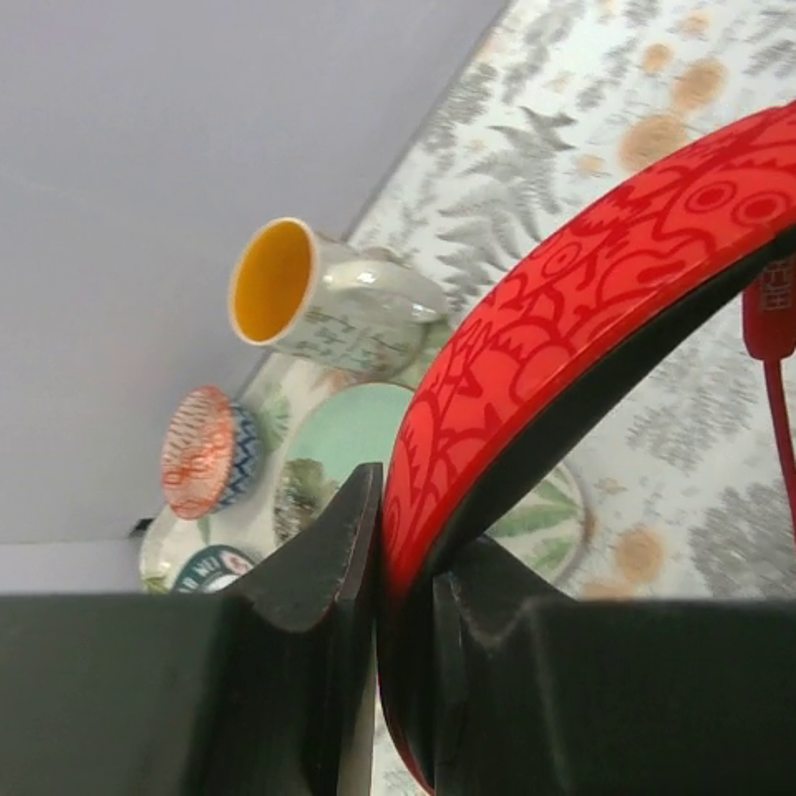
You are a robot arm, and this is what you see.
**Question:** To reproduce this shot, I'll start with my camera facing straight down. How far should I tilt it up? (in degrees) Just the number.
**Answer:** 42

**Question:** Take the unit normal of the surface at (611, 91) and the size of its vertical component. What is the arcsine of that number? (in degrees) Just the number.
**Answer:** 90

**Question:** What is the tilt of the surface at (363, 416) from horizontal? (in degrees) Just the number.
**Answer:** 16

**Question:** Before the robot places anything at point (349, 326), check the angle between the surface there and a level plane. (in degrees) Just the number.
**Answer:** 89

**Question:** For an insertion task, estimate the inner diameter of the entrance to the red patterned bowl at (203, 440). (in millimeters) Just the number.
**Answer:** 109

